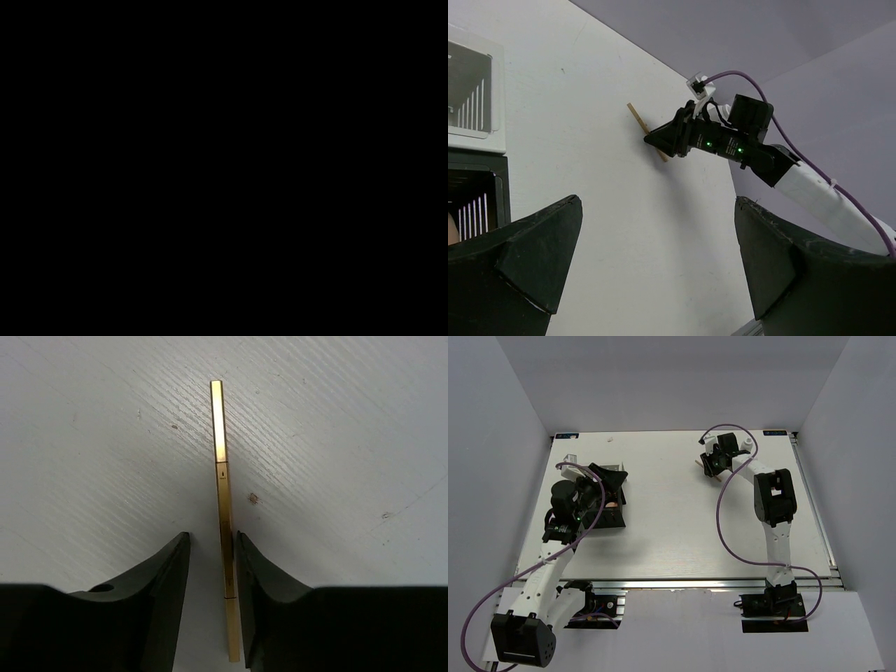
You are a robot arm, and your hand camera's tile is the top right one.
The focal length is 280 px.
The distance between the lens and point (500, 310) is 79 mm.
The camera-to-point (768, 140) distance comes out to 888 mm.
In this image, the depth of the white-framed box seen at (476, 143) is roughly 210 mm.
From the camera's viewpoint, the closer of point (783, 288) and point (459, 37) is point (783, 288).
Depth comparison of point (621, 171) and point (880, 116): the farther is point (880, 116).
